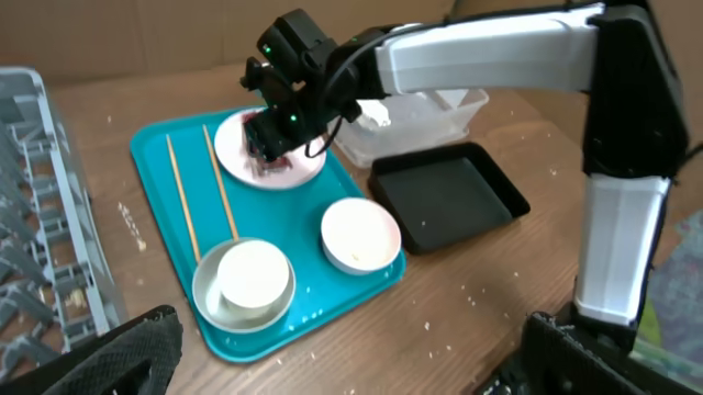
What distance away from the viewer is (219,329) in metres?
0.43

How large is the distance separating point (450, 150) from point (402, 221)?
0.781ft

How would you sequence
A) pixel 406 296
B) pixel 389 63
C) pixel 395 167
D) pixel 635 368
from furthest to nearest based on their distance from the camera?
pixel 395 167
pixel 406 296
pixel 389 63
pixel 635 368

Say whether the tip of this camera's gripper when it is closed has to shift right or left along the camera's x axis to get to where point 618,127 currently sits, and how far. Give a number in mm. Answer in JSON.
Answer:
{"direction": "right", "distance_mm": 207}

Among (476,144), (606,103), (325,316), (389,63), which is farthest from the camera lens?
(476,144)

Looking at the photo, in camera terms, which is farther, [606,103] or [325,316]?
[325,316]

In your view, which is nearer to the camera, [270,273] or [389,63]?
[389,63]

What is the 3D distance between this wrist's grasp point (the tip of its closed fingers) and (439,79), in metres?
0.30

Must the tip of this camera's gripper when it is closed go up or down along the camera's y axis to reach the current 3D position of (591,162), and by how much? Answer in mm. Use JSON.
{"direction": "up", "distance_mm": 64}

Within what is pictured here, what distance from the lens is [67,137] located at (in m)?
0.50

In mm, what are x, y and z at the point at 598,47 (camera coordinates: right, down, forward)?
(176, -108, 253)

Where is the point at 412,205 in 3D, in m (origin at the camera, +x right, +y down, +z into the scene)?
(0.106, 0.013, 0.635)

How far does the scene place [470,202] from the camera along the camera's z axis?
677 mm

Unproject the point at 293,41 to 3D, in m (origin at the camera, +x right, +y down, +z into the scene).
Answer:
(-0.066, -0.178, 0.402)

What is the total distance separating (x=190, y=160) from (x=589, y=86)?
535 mm

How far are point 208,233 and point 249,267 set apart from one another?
14.2cm

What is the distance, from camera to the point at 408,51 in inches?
13.24

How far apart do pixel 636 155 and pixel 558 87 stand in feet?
0.26

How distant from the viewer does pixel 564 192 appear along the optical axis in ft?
2.54

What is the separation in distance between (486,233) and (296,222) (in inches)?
13.25

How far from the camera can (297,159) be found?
0.62 meters

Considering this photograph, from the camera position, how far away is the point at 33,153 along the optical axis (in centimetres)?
49.1

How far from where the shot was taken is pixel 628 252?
0.34 meters

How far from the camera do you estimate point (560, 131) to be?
36.58 inches

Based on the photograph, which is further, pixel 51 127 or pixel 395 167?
pixel 395 167

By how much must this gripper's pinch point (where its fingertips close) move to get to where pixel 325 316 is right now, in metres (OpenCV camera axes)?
(-0.035, 0.124, 0.380)

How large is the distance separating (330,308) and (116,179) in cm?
36.5
